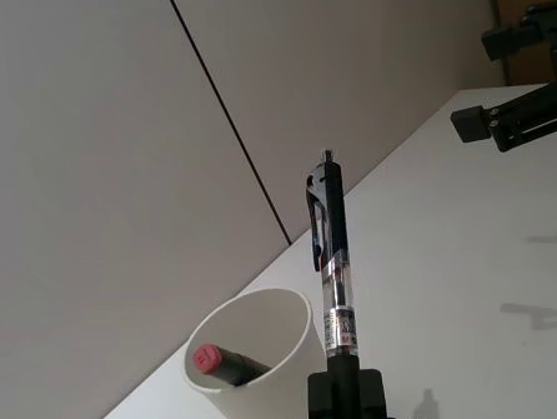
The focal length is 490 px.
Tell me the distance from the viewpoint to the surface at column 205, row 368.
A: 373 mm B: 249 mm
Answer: B
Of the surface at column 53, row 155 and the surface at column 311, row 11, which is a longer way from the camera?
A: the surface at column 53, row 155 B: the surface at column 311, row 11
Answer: B
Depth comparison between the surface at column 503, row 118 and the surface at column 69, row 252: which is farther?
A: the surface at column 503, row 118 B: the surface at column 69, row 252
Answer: B
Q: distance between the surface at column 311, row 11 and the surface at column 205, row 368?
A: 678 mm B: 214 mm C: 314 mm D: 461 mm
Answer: D
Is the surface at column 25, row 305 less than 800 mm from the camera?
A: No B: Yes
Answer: B
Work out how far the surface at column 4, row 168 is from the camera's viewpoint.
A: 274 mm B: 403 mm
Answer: B
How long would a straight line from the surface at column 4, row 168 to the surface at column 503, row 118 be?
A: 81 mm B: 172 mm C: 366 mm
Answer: C
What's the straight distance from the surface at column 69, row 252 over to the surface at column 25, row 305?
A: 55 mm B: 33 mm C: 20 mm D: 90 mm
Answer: A
